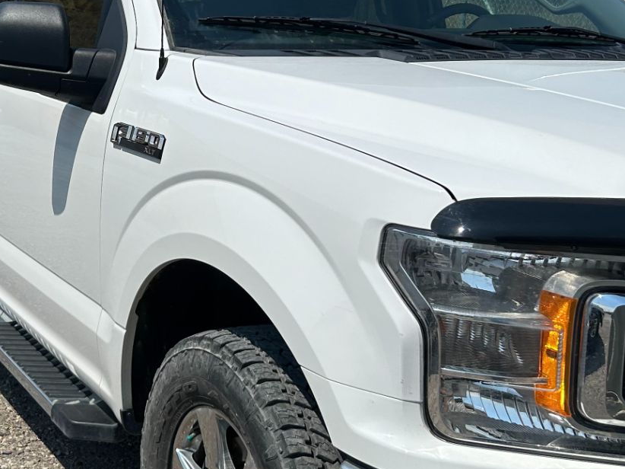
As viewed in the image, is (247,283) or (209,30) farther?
(209,30)

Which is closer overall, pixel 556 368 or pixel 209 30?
pixel 556 368

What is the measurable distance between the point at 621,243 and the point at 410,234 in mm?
335

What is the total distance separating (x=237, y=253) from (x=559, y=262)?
749 millimetres

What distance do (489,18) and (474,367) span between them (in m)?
1.83

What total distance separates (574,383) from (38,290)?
2.10m

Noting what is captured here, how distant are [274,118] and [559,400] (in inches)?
35.0

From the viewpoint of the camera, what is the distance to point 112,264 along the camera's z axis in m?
2.99

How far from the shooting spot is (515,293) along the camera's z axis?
6.38 ft

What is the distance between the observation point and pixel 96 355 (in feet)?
10.4

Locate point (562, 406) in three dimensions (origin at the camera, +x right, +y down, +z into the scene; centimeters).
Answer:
(41, 28, 195)

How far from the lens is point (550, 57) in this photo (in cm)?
321

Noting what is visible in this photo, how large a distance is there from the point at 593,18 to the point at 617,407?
2121 millimetres

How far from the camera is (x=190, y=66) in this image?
2878 millimetres

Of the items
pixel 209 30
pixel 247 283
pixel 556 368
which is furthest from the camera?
pixel 209 30

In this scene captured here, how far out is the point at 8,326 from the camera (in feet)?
13.2

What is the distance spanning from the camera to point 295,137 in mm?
2365

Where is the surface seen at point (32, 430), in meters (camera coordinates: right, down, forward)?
(-1.08, 0.76, 4.30)

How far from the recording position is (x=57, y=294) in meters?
3.42

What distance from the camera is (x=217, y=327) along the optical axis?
2.92 m

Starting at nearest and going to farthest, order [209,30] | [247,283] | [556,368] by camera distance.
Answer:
[556,368] < [247,283] < [209,30]

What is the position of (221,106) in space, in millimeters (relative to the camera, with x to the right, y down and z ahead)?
(-212, -297, 2637)
